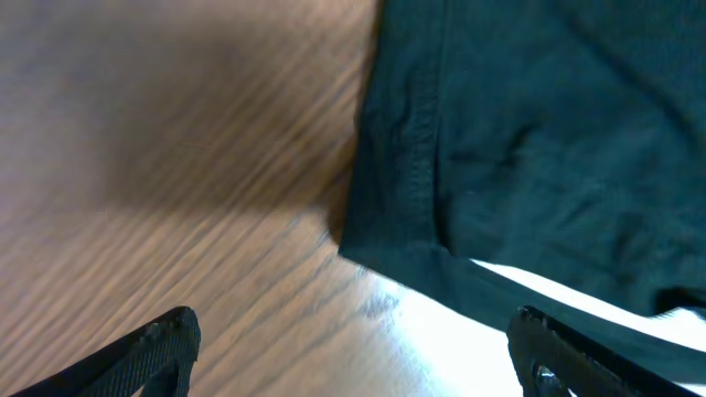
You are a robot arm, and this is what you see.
Operator: distance gripper fingertips→the black cloth at (531, 170), in centimeters?
Robot: 12.0 centimeters
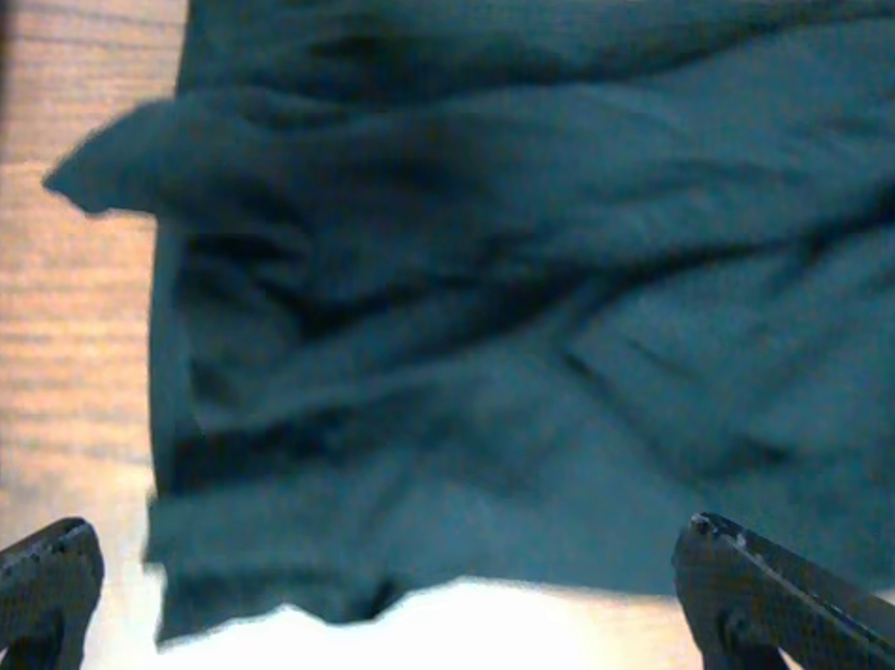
Operator: distance gripper fingertips→the black cloth at (571, 292), in centimeters?
Robot: 19.9 centimeters
